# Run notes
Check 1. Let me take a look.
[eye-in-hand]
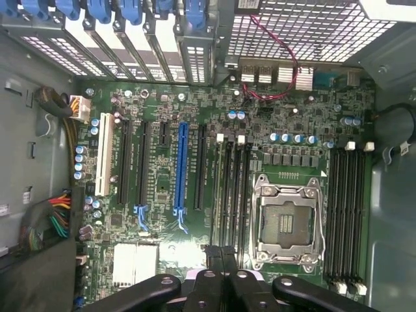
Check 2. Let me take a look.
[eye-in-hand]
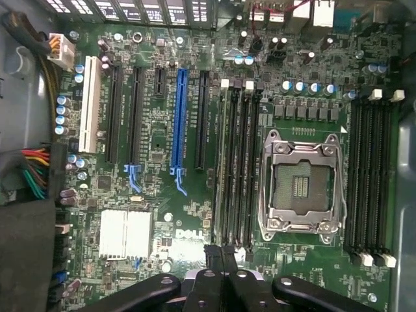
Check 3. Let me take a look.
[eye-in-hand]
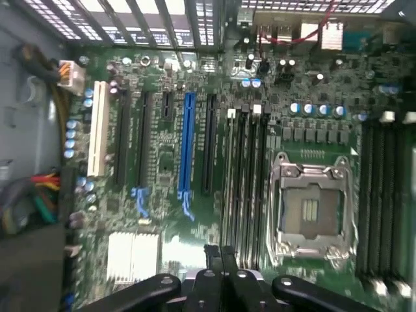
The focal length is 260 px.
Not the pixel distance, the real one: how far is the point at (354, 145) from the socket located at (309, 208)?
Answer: 7.2 centimeters
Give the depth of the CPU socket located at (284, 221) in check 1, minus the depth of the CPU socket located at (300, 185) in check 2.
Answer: 3.7 centimeters
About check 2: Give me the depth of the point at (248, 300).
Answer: 8.0 centimeters
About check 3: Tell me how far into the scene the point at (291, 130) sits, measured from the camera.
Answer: 23.5 centimeters
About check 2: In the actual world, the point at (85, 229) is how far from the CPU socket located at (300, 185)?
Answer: 20.4 centimeters
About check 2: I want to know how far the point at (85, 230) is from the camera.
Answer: 23.7 centimeters
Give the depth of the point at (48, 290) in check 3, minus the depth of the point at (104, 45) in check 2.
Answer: -3.4 centimeters
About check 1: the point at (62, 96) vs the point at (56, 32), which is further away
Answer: the point at (62, 96)
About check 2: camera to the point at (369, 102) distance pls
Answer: 23.1 centimeters
